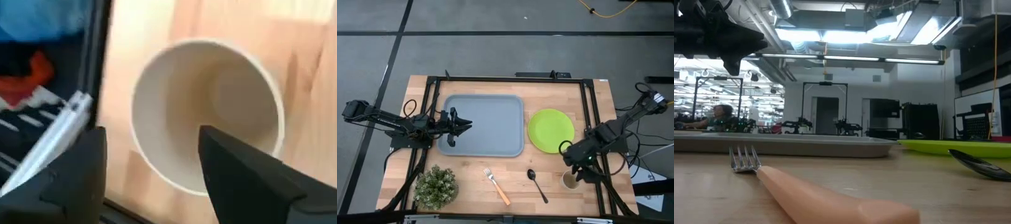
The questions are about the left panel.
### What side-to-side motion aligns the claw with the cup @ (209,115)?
Should be 4.9cm right.

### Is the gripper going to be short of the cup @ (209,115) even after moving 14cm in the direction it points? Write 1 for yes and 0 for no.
0

